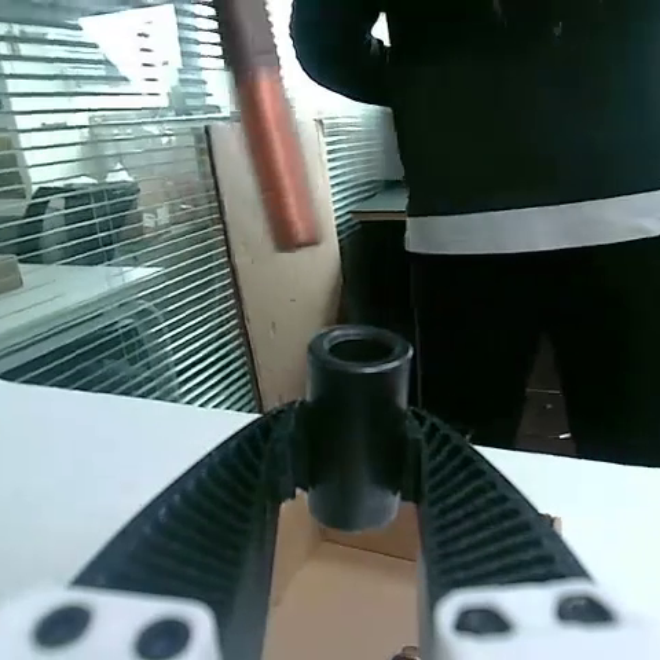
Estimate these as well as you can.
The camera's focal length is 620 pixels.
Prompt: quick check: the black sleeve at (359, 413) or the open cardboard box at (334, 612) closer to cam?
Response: The black sleeve is the nearer one.

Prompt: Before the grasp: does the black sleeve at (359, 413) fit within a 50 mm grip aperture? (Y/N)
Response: Y

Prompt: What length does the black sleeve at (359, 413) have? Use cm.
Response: I'd say 4.5 cm.

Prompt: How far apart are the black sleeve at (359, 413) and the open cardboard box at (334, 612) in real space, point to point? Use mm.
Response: Roughly 282 mm in a straight line.

